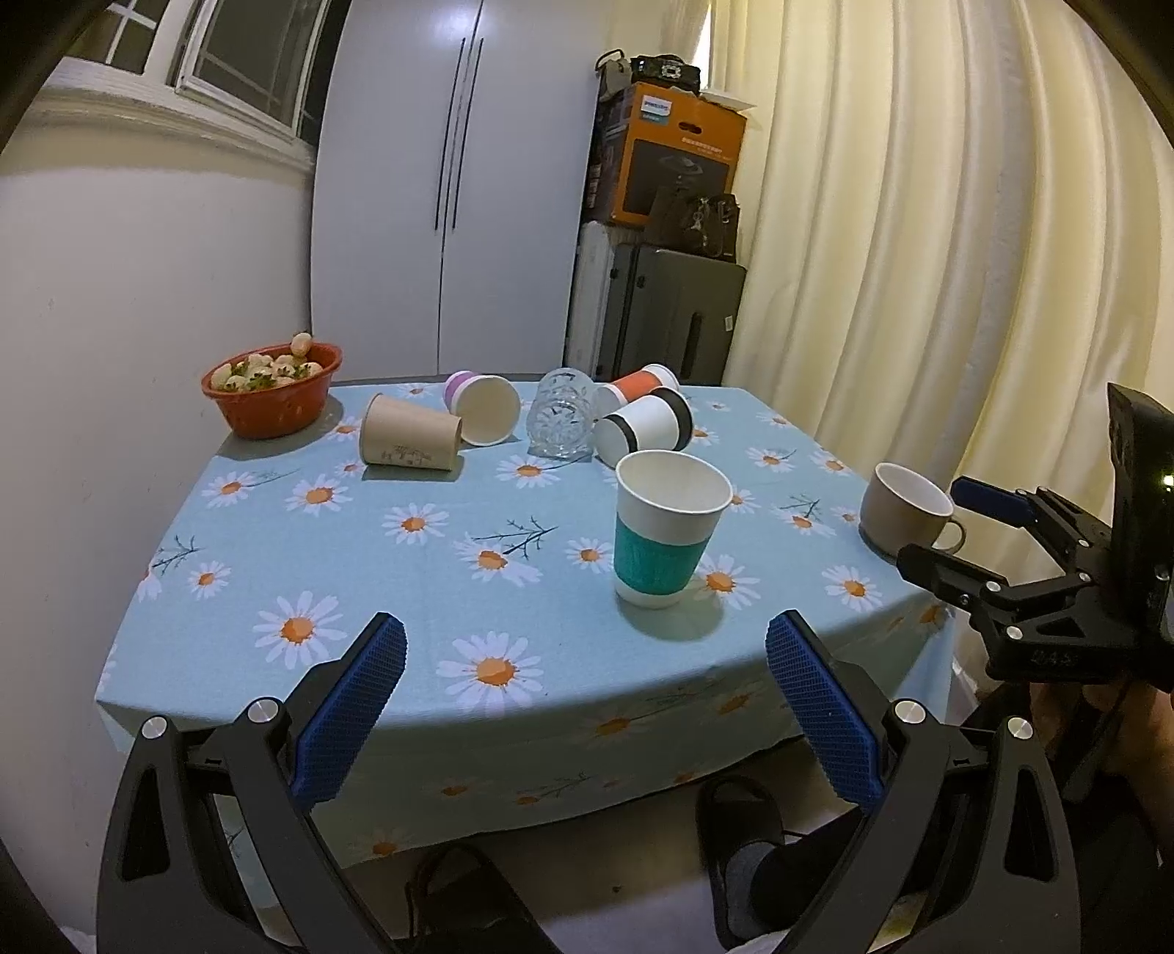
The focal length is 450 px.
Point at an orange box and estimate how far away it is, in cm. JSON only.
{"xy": [678, 161], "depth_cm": 121.3}
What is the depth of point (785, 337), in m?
1.228
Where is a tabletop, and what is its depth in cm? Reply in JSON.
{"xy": [412, 587], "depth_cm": 29.1}
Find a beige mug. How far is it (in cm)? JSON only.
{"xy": [910, 509], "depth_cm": 35.1}
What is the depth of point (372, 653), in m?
0.090
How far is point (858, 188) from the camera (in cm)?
84.8
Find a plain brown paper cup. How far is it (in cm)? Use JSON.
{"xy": [412, 442], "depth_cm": 38.5}
